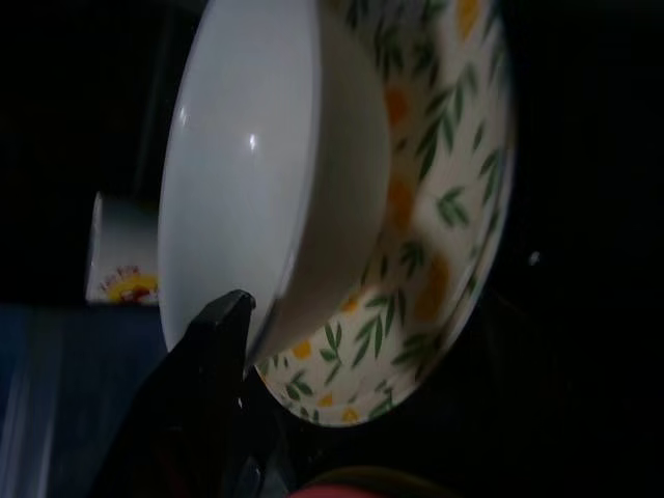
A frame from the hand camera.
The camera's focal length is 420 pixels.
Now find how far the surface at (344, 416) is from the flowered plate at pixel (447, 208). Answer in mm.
That's roughly 80 millimeters.
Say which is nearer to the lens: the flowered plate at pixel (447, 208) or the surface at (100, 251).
The flowered plate at pixel (447, 208) is nearer the lens.
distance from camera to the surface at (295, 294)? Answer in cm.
I'd say 10.7 centimeters.
